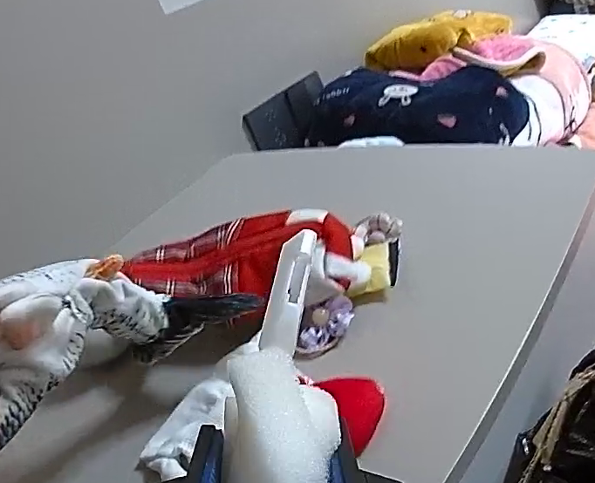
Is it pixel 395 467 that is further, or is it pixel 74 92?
pixel 74 92

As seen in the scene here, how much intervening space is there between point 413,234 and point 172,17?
462mm

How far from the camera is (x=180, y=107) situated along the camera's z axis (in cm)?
68.1

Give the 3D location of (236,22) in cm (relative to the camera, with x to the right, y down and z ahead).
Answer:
(-8.4, -32.0, 73.1)

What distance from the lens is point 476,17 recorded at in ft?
3.063

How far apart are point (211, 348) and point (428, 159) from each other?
0.904ft

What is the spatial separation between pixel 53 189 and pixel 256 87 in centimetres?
33.9

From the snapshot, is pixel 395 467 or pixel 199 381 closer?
pixel 395 467

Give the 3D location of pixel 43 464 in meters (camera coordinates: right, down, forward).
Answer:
(-0.177, 0.152, 0.320)

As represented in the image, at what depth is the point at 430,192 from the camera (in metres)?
0.445

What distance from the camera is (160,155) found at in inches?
26.21

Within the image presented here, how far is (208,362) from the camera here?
1.167ft

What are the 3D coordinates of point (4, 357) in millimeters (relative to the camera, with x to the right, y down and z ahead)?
(-115, 43, 186)

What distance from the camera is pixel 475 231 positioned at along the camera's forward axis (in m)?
0.374

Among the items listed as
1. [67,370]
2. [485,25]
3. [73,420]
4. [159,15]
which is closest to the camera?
[67,370]

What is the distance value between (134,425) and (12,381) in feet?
0.490

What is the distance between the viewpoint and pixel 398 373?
28.5 centimetres

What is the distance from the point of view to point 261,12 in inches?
29.99

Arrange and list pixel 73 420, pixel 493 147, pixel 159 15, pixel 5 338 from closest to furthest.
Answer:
pixel 5 338, pixel 73 420, pixel 493 147, pixel 159 15

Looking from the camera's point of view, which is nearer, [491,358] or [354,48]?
[491,358]

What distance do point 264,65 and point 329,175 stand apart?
0.309 metres

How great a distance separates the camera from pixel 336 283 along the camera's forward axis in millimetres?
332

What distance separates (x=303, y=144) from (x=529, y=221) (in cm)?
50.5
